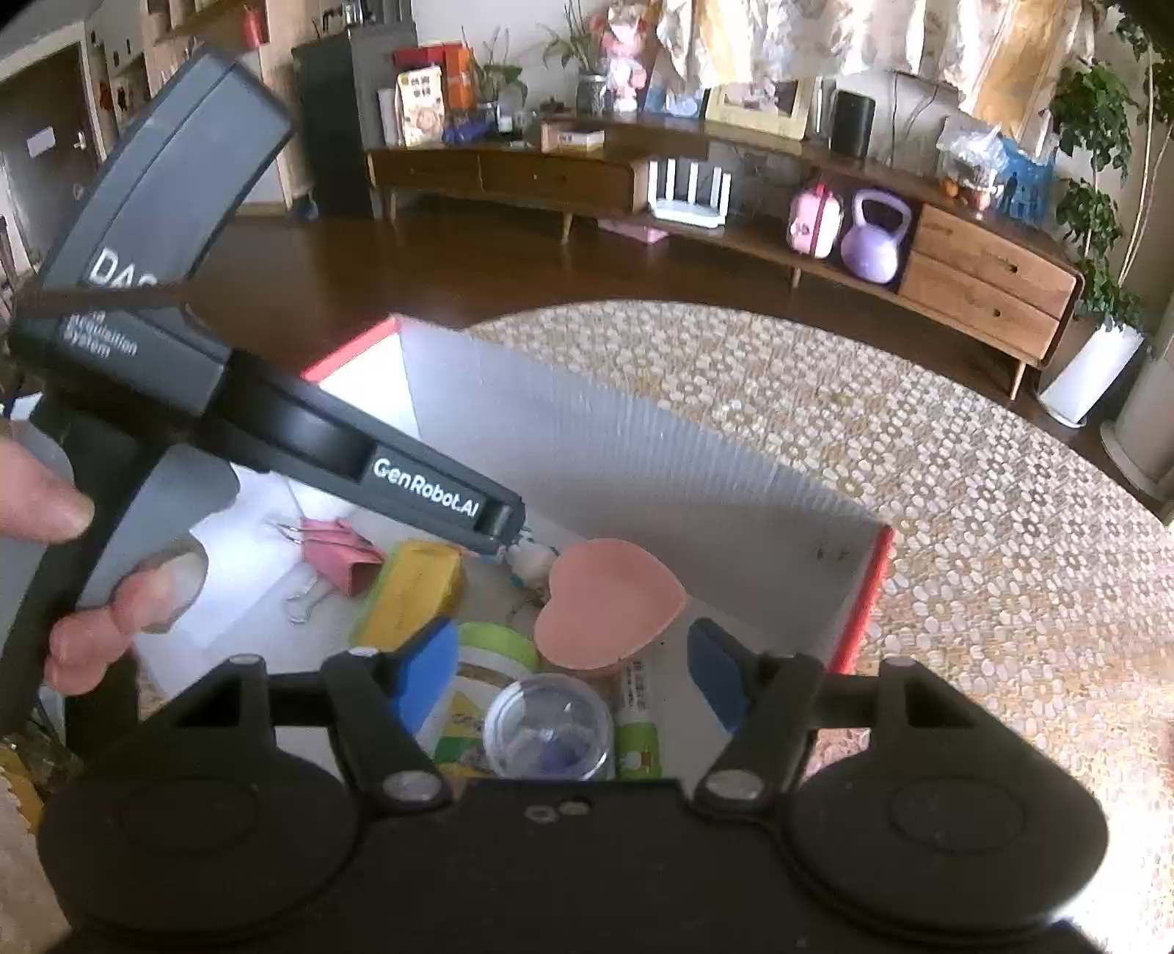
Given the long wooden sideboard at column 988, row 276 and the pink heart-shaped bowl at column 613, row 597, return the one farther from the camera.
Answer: The long wooden sideboard.
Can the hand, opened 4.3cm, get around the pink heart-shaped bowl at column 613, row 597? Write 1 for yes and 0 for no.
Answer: 0
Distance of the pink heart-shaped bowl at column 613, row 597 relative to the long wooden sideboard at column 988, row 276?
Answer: ~1499mm.
